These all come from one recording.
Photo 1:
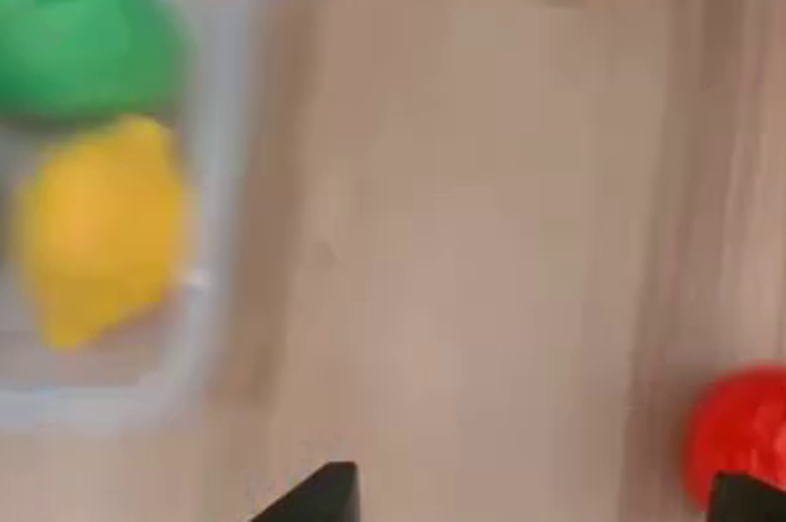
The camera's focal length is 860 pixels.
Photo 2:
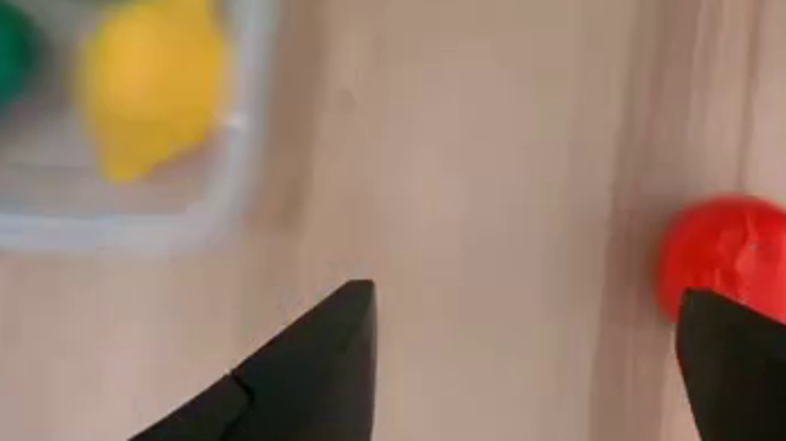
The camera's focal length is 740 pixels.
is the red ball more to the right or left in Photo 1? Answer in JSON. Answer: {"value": "right"}
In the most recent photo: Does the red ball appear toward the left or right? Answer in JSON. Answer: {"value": "right"}
